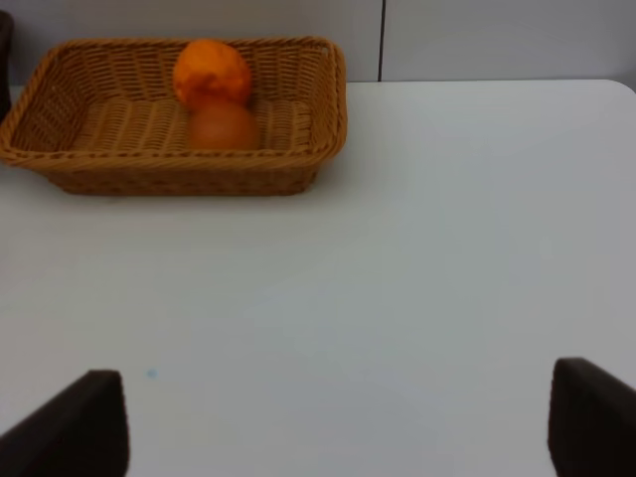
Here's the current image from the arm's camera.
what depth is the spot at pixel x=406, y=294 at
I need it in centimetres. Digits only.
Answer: 47.2
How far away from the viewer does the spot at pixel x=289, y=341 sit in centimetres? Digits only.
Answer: 44.5
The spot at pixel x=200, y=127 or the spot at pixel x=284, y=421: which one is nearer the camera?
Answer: spot at pixel x=284, y=421
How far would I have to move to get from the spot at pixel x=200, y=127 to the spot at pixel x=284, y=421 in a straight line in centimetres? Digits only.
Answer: 27.3
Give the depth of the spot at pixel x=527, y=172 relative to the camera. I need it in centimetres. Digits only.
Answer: 56.8
